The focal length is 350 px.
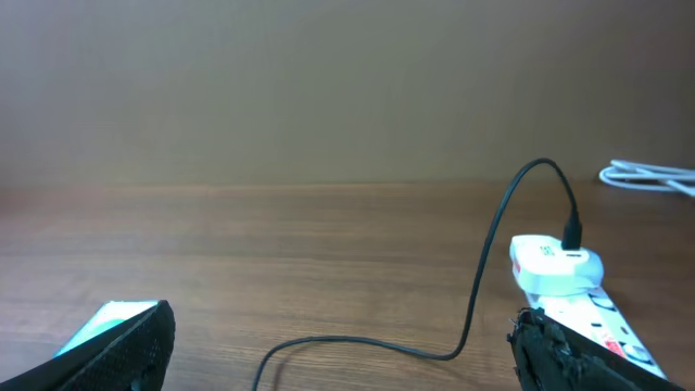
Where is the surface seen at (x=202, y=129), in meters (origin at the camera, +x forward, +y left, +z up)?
(0.649, 0.261, 0.120)

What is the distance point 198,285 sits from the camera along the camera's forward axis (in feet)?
1.352

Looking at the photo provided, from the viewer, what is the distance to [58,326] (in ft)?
1.208

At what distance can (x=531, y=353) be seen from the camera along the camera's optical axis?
86 mm

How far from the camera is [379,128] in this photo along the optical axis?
1.970 feet

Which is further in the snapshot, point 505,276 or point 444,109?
point 444,109

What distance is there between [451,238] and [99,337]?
0.435 m

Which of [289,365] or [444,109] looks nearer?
[289,365]

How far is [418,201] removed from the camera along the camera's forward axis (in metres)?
0.562

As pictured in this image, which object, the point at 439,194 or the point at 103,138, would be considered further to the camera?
the point at 103,138

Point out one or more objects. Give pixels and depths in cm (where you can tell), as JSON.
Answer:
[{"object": "cable", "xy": [475, 293]}, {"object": "socket", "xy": [570, 264], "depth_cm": 31.0}]

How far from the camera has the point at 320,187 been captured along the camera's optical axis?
64.0cm

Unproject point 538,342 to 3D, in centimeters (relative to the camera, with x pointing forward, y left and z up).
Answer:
(8.3, -4.6, -3.5)

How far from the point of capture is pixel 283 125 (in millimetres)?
623

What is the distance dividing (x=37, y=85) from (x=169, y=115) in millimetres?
264

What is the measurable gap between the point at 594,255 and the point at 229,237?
0.437m

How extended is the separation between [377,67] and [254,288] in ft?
1.242

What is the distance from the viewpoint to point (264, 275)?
0.419 m
